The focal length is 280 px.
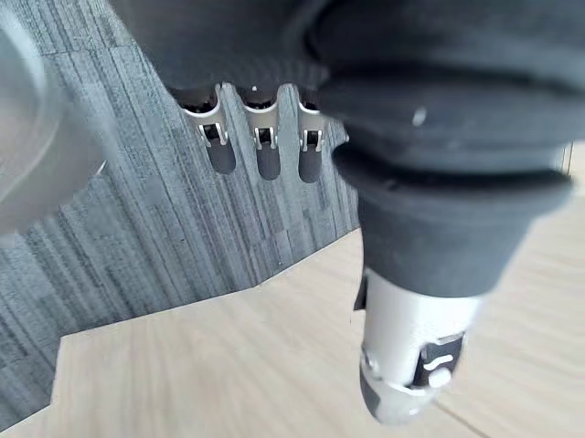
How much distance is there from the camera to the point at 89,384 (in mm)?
410

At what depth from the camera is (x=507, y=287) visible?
1.752ft

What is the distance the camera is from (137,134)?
552 millimetres

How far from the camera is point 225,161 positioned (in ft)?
0.50

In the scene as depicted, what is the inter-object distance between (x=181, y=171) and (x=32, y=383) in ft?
1.61

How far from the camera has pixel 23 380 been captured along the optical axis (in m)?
0.50

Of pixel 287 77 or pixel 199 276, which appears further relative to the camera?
pixel 199 276

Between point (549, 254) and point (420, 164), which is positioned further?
point (549, 254)

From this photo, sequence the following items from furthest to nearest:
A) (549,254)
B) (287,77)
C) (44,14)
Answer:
(549,254), (44,14), (287,77)

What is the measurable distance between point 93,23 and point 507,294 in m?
0.89

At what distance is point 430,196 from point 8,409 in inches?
31.22

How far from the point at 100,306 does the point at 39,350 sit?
0.12 meters

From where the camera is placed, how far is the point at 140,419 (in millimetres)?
351

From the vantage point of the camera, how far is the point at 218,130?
5.28 inches

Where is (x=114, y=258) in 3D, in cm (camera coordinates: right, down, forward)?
(-37.7, 6.5, 56.1)

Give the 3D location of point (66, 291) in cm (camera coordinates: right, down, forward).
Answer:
(-44.3, 12.2, 52.2)

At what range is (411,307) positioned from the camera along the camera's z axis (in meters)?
0.05

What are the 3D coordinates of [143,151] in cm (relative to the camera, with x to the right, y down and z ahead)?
(-31.9, -15.2, 56.4)

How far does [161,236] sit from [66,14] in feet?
1.37

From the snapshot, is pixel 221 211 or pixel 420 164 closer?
pixel 420 164

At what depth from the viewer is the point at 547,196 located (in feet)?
0.13

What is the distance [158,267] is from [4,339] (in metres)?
0.27

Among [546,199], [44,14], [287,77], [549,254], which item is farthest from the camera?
[549,254]
